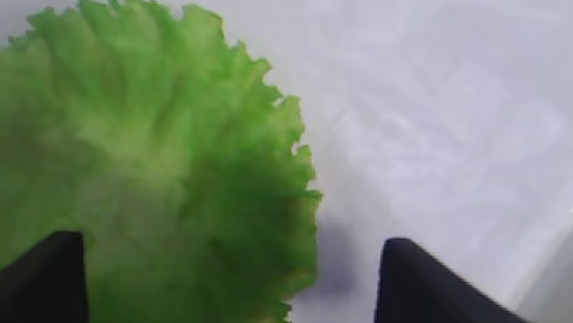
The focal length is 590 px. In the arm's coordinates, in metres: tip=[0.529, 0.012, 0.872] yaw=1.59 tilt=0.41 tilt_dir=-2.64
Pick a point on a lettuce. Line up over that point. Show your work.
Lettuce: pixel (117, 199)
Going straight down, the gripper lands at: (265, 234)
Error right in the image ≈ -0.042 m
Error up in the image ≈ 0.009 m
Image right, in the arm's axes = (cos(yaw), sin(yaw)) = (cos(1.59), sin(1.59)) = (-0.019, 1.000)
Image up, in the arm's axes = (-sin(yaw), cos(yaw)) = (-1.000, -0.019)
Move = error right × image right + error up × image up = -0.042 × (-0.019, 1.000) + 0.009 × (-1.000, -0.019) = (-0.008, -0.042) m
Goal = tip + move = (0.529, 0.012) + (-0.008, -0.042) = (0.521, -0.030) m
Distance to move = √((-0.008)² + (-0.042)²) = 0.043 m
Lined up to begin with (within 0.02 m)? 0.043 ≥ 0.02, so no
